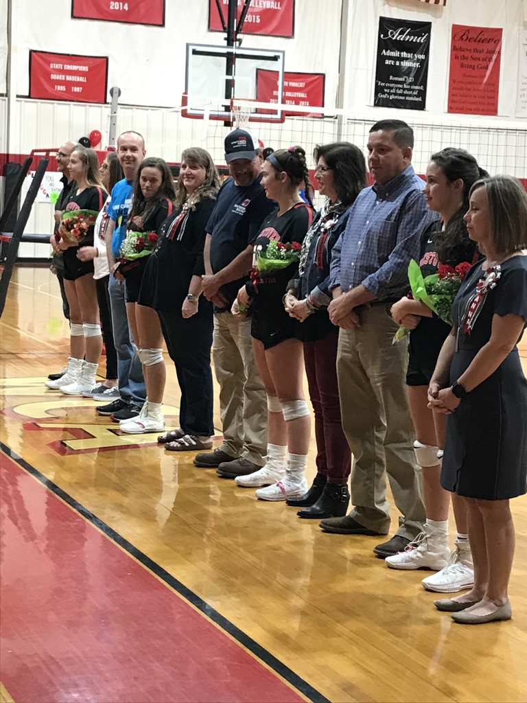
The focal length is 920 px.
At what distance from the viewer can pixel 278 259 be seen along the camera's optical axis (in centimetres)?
419

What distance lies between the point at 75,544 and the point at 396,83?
1559 centimetres

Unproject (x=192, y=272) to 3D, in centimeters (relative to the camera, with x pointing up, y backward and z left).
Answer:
(44, -510, 40)

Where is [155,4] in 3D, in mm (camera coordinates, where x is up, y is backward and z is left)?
(6304, -16656, 1964)

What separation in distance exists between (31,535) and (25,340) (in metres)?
5.79

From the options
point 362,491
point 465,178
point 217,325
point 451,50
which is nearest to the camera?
point 465,178

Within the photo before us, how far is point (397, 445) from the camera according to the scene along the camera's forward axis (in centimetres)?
366

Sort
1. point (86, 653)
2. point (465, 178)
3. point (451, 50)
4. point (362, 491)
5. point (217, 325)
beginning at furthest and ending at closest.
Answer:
point (451, 50), point (217, 325), point (362, 491), point (465, 178), point (86, 653)

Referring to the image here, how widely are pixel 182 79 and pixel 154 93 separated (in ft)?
1.99

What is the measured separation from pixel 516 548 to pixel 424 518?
478mm

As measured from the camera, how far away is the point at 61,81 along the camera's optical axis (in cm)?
1645

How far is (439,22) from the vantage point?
17.7m

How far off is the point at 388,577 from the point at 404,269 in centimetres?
116

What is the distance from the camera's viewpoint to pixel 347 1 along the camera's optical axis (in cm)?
1727

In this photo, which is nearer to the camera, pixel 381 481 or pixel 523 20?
pixel 381 481

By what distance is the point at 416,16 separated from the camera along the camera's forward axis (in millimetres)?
17625

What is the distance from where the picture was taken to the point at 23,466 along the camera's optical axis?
4766mm

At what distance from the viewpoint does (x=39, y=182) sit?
632 centimetres

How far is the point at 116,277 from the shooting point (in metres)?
5.59

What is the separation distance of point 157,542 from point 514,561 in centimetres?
144

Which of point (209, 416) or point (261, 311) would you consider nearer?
point (261, 311)

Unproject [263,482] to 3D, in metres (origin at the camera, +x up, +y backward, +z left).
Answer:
(-0.65, -4.58, 0.00)
